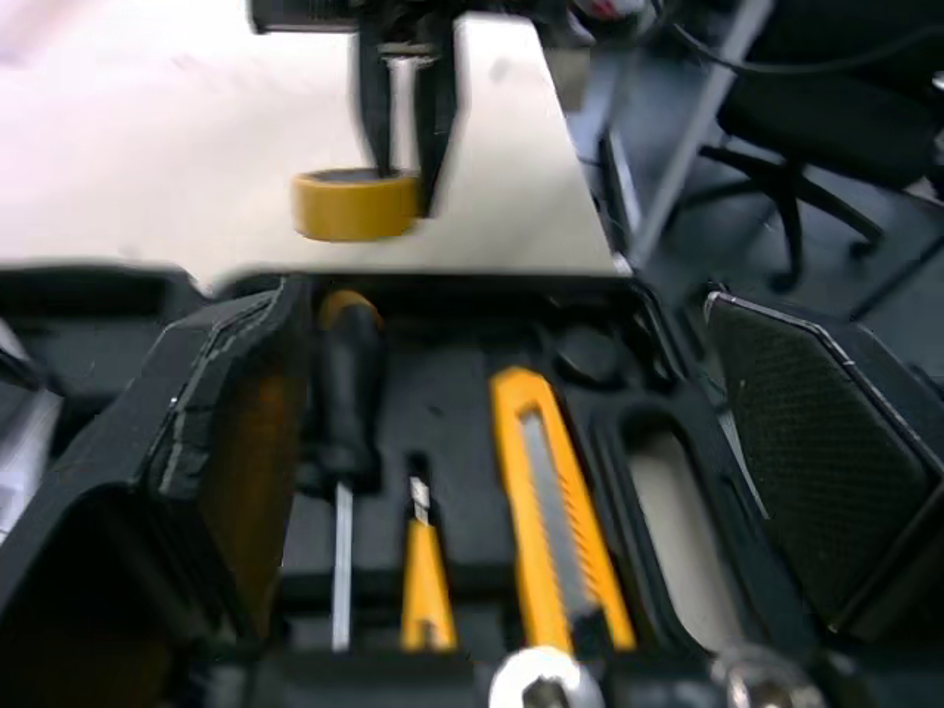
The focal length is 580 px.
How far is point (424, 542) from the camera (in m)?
0.192
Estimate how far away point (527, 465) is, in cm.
21.5
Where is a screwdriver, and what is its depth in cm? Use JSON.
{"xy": [348, 368], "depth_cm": 22.6}
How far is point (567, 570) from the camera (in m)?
0.189
